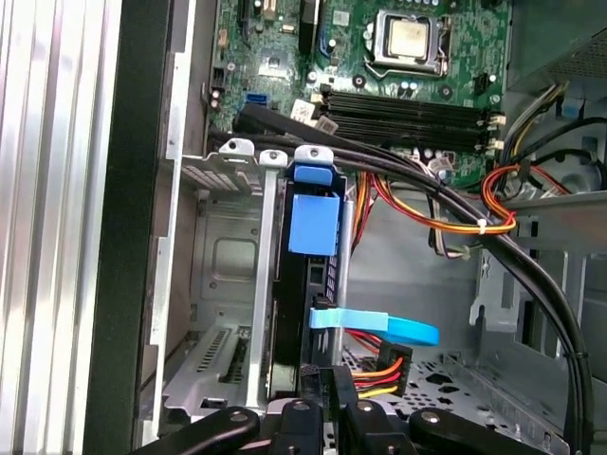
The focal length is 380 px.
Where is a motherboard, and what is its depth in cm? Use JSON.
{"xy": [340, 59], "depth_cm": 30.8}
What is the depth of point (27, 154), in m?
0.307
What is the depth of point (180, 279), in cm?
26.8
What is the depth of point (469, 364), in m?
0.329
